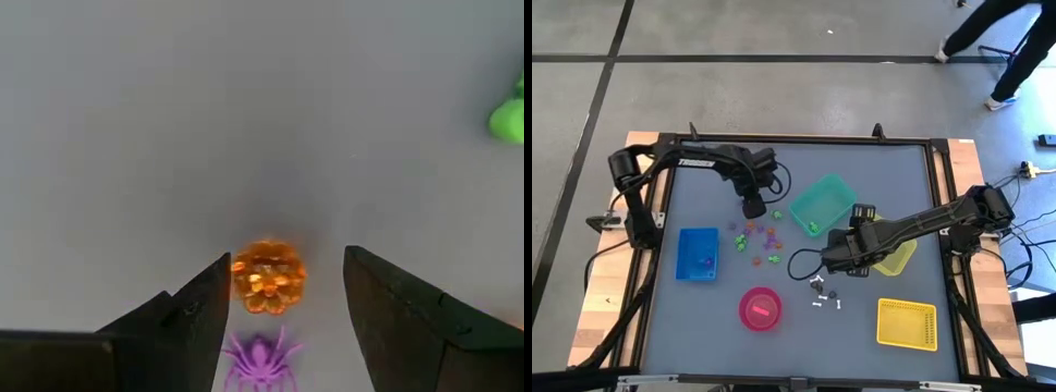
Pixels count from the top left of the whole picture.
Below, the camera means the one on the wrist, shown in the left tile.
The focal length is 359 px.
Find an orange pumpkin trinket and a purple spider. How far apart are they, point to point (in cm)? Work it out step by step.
Orange pumpkin trinket: at (268, 276), depth ≈ 11.2 cm
Purple spider: at (261, 359), depth ≈ 12.4 cm
Gap in the image plane ≈ 3.1 cm
Depth gap = 12.4 - 11.2 = 1.2 cm
Total distance = sqrt(gap in the image plane^2 + depth gap^2) = sqrt(3.1^2 + 1.2^2) = 3.3 cm
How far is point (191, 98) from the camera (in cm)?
10.5
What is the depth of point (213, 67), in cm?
10.3
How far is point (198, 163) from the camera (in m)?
0.109
